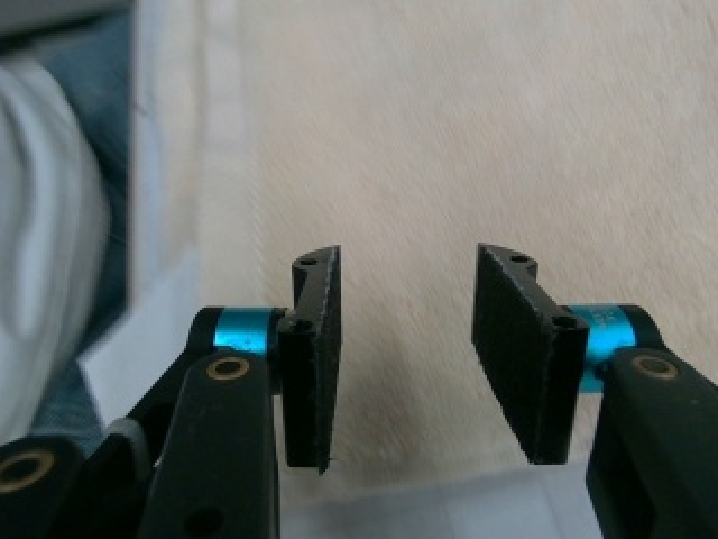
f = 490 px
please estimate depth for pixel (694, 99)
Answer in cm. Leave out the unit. 15.7
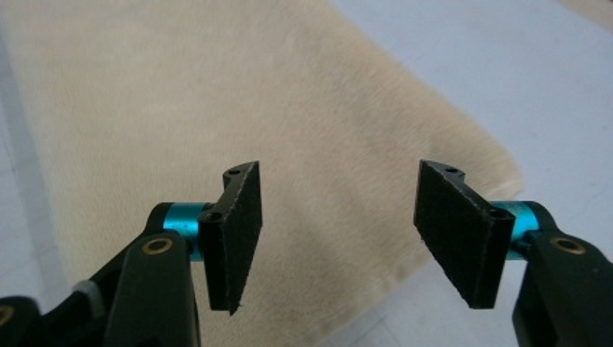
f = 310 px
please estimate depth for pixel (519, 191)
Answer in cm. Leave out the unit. 17.1
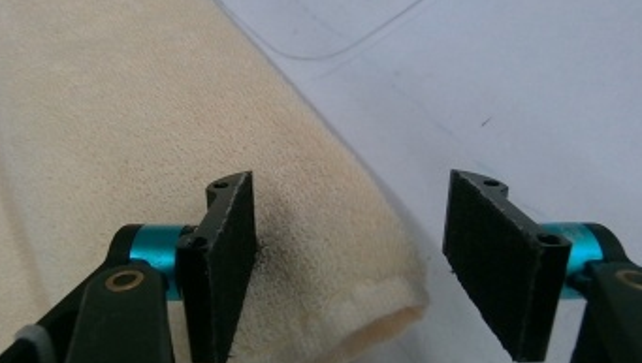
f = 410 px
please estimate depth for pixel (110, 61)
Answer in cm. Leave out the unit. 17.5
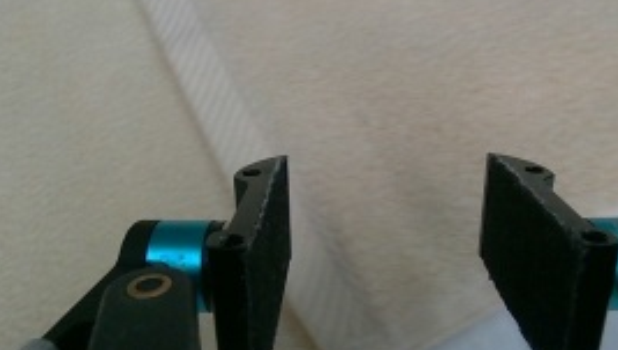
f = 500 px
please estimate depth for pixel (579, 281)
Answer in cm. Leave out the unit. 6.9
